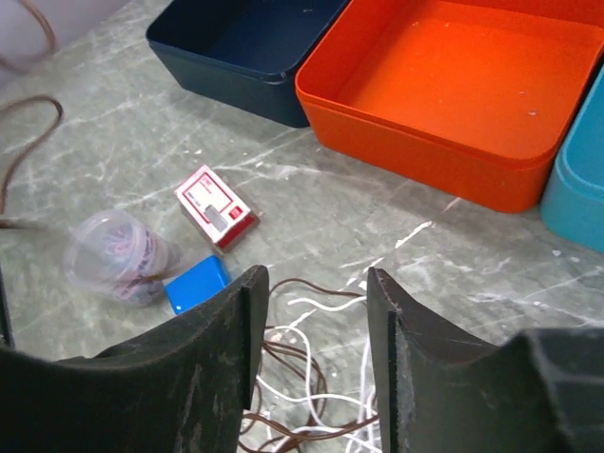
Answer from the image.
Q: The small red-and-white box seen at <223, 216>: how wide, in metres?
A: about 0.037 m
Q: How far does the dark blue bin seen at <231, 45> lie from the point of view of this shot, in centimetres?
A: about 43.5 cm
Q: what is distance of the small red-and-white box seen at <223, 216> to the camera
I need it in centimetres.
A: about 31.6 cm
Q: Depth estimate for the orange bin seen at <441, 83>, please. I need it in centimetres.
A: about 33.8 cm
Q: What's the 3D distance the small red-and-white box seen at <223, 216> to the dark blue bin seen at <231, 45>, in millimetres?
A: about 221 mm
